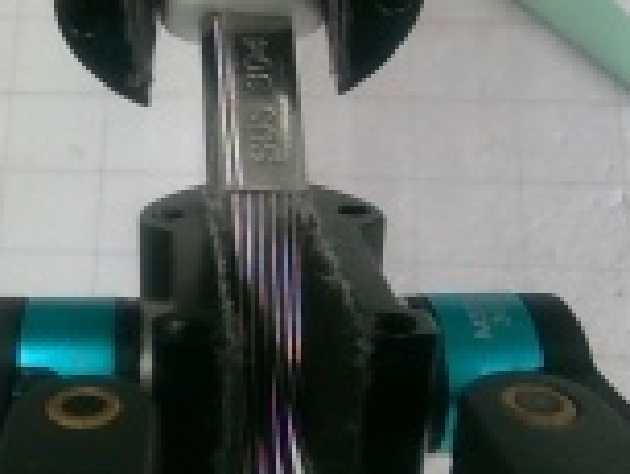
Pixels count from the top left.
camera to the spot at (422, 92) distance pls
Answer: 21.7 centimeters from the camera.
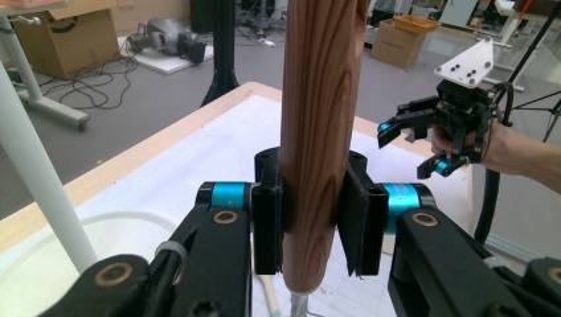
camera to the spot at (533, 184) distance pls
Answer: 161.7 centimeters from the camera.
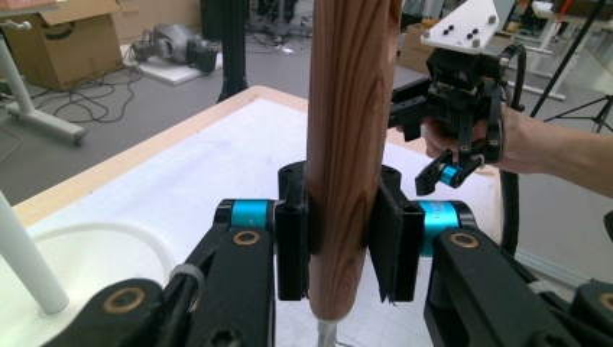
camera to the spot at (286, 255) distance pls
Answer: 8.1 centimeters from the camera.
